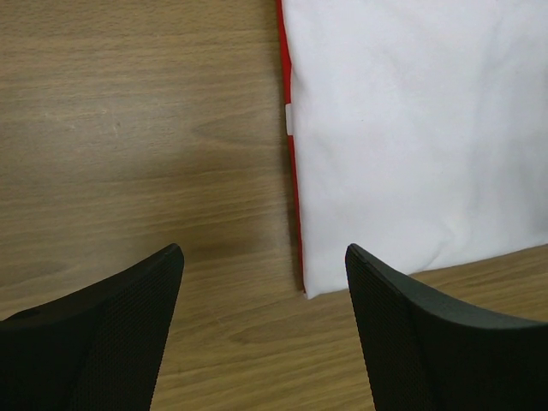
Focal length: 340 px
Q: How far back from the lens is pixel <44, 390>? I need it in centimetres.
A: Close to 6.5 centimetres.
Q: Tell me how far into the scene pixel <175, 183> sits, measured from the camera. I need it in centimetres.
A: Depth: 19.8 centimetres.
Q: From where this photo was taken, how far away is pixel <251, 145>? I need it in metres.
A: About 0.205 metres from the camera.
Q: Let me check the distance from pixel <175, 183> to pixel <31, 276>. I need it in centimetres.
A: That's roughly 9.6 centimetres.
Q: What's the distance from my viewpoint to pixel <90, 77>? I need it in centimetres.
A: It's 17.8 centimetres away.
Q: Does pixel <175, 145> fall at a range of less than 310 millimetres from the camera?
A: Yes
